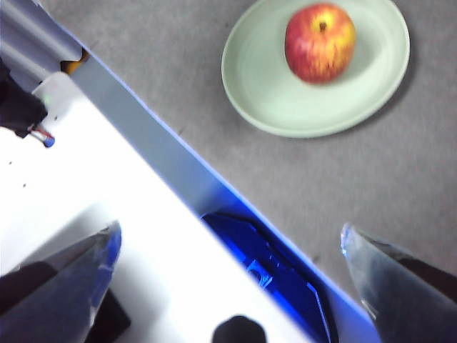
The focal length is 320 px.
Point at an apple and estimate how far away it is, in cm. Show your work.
Pixel: (320, 42)
Edge pixels: (285, 43), (354, 43)
Span in the image = 354 - 285 = 69 px
Physical span ≈ 6.6 cm
Depth = focal length × physical span / span in the image = 320 × 6.6 / 69 = 30.6 cm
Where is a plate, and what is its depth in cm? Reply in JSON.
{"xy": [271, 100], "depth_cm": 37.5}
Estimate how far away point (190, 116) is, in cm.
40.2
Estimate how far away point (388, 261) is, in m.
0.101
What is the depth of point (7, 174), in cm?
46.2
